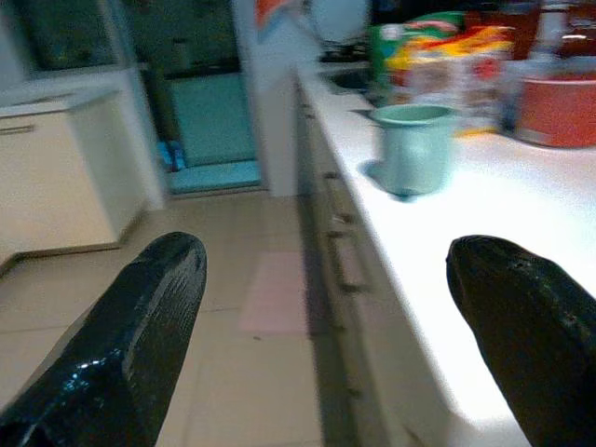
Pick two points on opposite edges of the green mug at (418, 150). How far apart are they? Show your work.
Physical span ≈ 6.6 cm
Endpoints: (382, 150), (451, 150)
Apparent span = 451 − 382 = 69 px
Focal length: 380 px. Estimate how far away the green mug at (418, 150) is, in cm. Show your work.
Distance = focal length × physical span ÷ apparent span = 380 × 6.6 ÷ 69 = 36.3 cm
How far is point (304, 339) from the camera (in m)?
1.153
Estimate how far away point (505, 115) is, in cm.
53.7
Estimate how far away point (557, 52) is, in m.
0.501
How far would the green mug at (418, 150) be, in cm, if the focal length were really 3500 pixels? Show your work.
Distance = focal length × physical span ÷ apparent span = 3500 × 6.6 ÷ 69 = 334.8 cm
